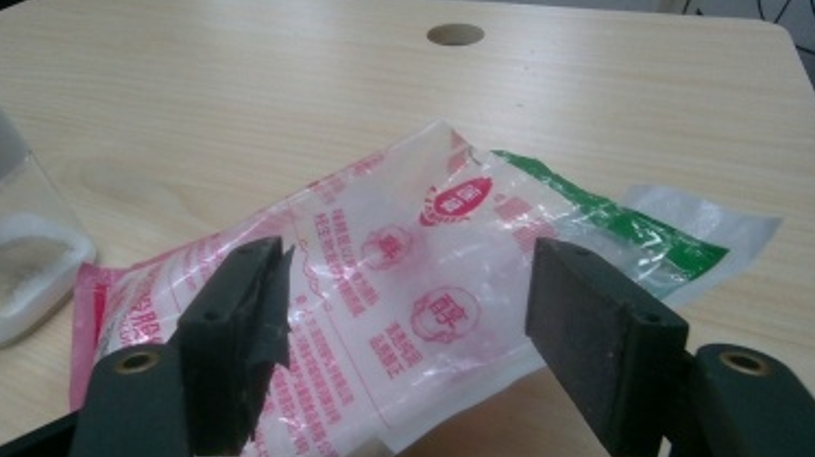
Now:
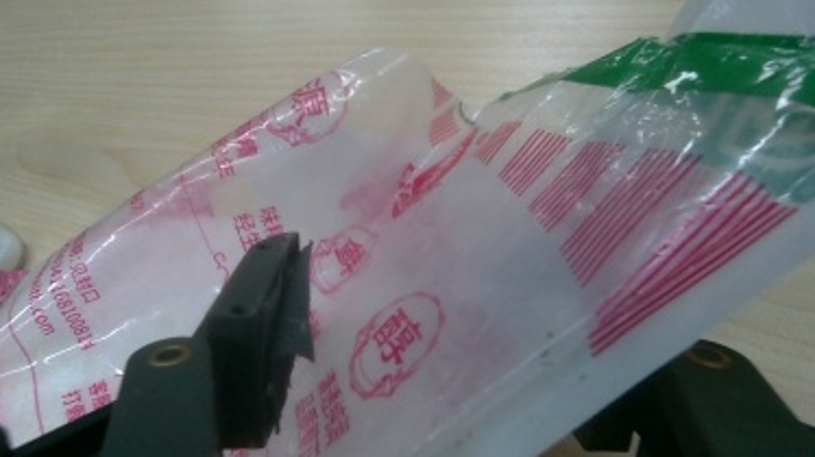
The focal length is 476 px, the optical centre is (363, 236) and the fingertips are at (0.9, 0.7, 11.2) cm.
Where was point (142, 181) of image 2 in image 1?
[199, 211]
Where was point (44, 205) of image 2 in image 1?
[109, 220]
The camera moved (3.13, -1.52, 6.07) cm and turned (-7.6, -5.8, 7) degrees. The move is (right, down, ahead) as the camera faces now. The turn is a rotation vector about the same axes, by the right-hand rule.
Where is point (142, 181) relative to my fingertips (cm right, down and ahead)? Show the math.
Match in image 1: (199, 211)
Lens distortion: small
Corrected for the turn = (199, 211) rotated by (7.6, 5.8, -7) degrees = (244, 166)
Disparity in x = 244 - 142 = 102 px
Pixels from centre = 244 - 363 = -119 px
Depth = (focal length × move right - pixels from centre × move ahead) / disparity = (476 × 3.13 - (-119) × 6.07) / 102 = (1489.88 - (-722.33)) / 102 = 2212.21 / 102 = 21.7 cm
Right of the camera = (x - centre x) × depth / focal length = (142 - 363) × 21.7 / 476 = -10.1 cm
Down from the camera = (y - centre y) × depth / focal length = (181 - 236) × 21.7 / 476 = -2.5 cm
Offset = (right, down, depth) - fingertips = (-10.1, -2.5, 21.7) - (0.9, 0.7, 11.2) = (-11.0, -3.2, 10.5) cm
Would the fingertips close on that exact spot? no
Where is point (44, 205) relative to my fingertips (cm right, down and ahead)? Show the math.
Match in image 1: (109, 220)
Lens distortion: small
Corrected for the turn = (109, 220) rotated by (7.6, 5.8, -7) degrees = (162, 186)
Disparity in x = 162 - 44 = 118 px
Pixels from centre = 162 - 363 = -201 px
Depth = (focal length × move right - pixels from centre × move ahead) / disparity = (476 × 3.13 - (-201) × 6.07) / 118 = (1489.88 - (-1220.07)) / 118 = 2709.95 / 118 = 23.0 cm
Right of the camera ≈ -15.6 cm
Down from the camera ≈ -1.5 cm
Offset = (right, down, depth) - fingertips = (-15.6, -1.5, 23.0) - (0.9, 0.7, 11.2) = (-16.5, -2.2, 11.8) cm
Would the fingertips close on that exact spot? no
